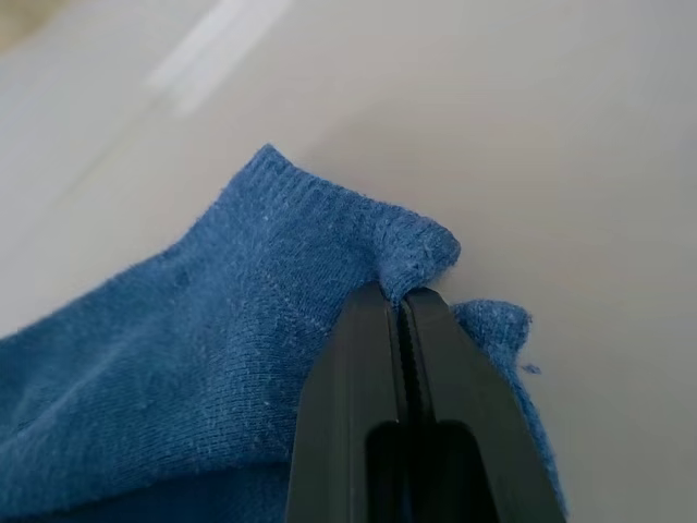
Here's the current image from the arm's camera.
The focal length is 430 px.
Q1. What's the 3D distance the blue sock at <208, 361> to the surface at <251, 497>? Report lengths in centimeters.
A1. 3.0 cm.

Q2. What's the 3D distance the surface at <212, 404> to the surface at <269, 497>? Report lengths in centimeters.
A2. 2.1 cm.

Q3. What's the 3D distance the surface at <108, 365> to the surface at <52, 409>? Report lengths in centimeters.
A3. 1.6 cm.

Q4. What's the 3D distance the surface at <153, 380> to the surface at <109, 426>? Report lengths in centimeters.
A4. 1.3 cm.

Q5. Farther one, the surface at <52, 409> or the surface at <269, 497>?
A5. The surface at <52, 409>.

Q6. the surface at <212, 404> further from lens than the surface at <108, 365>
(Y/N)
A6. N.

